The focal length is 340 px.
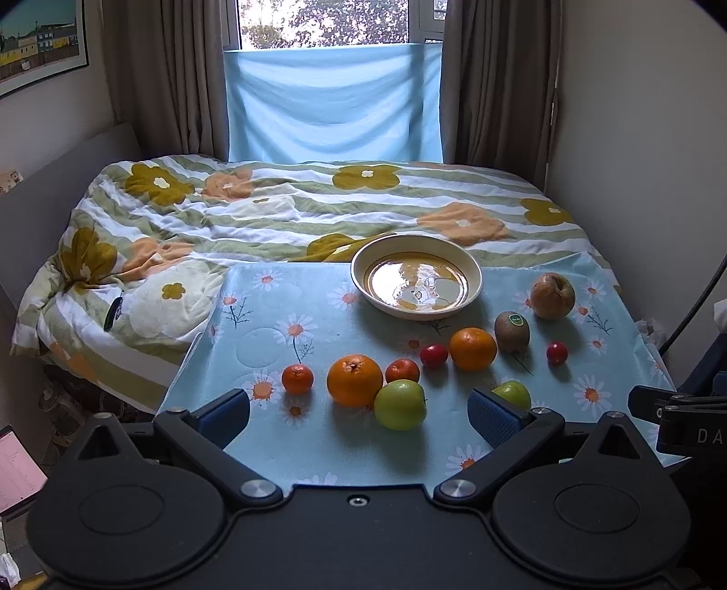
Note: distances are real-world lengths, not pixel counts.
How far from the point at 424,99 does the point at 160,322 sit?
1.54 m

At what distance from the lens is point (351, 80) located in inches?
53.91

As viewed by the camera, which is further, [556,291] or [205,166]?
[205,166]

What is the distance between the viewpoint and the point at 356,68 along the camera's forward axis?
52.20 inches

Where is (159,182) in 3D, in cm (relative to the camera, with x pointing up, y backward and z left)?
(54.3, -113.6, 81.2)

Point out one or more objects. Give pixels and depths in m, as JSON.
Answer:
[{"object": "blue cloth", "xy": [334, 105], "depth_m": 1.457}, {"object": "flowered quilt", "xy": [296, 209], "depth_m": 1.096}, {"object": "daisy-print table", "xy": [273, 318], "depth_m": 0.473}, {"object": "empty cream bowl", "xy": [416, 282], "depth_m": 0.515}, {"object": "kiwi", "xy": [512, 331], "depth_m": 0.401}, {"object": "wrinkled brown apple", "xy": [552, 296], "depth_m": 0.419}]

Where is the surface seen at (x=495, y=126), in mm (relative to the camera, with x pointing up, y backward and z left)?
(908, -1351, -659)

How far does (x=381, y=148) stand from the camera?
63.15 inches

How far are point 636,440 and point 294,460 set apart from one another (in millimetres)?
314

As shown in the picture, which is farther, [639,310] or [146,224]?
[146,224]

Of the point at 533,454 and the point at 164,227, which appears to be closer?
the point at 533,454

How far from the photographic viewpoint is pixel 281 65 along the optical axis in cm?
130.6

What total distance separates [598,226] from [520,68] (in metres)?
0.81

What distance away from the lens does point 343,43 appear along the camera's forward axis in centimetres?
125.6

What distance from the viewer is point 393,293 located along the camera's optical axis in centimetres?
49.5

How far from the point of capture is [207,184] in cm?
127.4

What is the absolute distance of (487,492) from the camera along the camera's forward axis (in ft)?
0.20

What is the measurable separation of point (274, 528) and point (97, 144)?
5.720 ft
